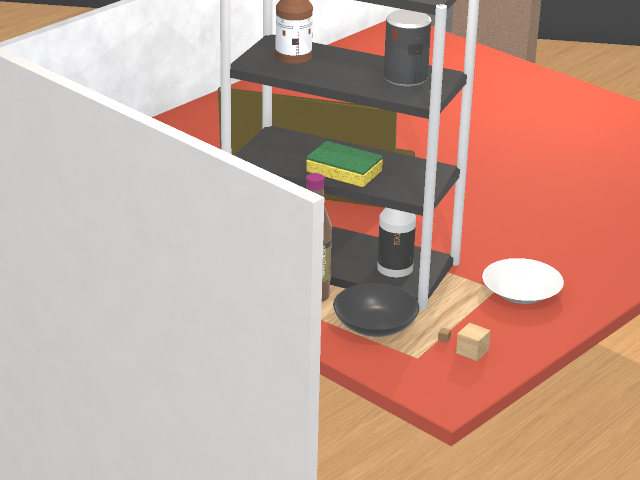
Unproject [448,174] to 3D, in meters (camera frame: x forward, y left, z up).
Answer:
(2.798, -0.222, 0.113)

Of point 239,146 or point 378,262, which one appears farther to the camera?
point 239,146

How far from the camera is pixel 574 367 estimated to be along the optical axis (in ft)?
12.487

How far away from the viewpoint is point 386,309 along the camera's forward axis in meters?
2.771

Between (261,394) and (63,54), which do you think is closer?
(261,394)

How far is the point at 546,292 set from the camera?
2831mm

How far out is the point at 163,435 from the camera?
7.933 ft

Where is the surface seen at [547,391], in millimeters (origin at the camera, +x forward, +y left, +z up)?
(3720, -523, -349)

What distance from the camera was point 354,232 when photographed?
2978mm

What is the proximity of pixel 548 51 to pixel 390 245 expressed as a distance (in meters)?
2.750

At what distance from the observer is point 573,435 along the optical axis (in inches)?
140.84

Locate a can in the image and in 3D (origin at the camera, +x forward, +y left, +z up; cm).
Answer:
(407, 47), at (264.0, -14.3, 31.4)

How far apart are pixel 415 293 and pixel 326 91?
0.394 meters

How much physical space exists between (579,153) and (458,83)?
0.692 m

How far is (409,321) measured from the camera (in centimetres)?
268.2

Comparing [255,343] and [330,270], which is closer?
[255,343]

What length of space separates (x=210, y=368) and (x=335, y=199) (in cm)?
89.8

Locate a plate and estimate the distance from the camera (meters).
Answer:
(522, 280), 2.868 meters

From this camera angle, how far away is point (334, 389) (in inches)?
146.00
